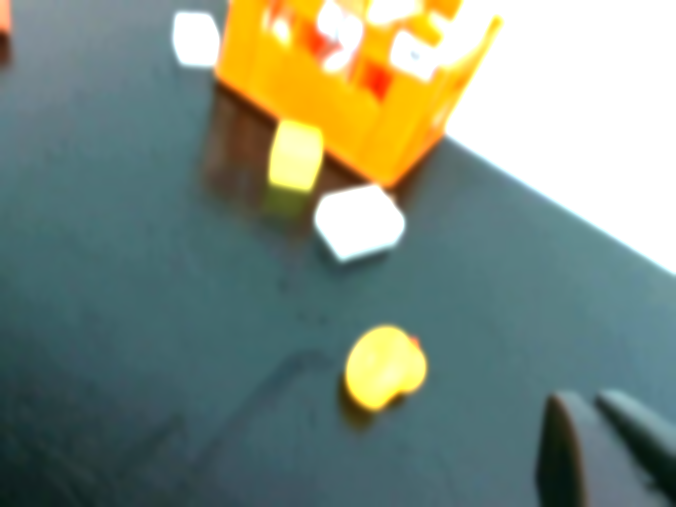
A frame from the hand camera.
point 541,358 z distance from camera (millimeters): 478
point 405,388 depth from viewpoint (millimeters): 410
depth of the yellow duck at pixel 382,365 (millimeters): 390
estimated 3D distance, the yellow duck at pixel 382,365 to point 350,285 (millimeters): 92
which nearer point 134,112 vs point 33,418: point 33,418
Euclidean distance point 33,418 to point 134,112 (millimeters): 267
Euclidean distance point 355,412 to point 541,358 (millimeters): 162
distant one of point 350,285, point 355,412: point 350,285
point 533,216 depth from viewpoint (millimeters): 588
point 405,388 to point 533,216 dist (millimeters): 256
